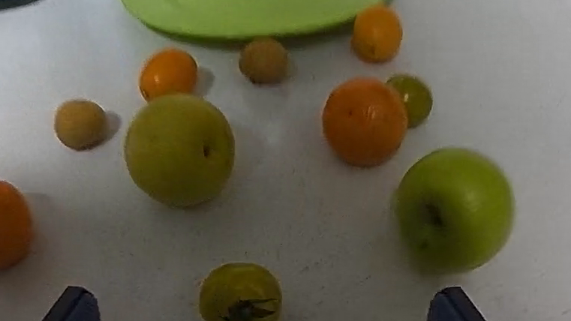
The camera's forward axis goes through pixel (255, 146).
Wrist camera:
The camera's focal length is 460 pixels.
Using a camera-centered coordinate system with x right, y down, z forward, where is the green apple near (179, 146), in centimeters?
-3.4, -0.5, 18.6
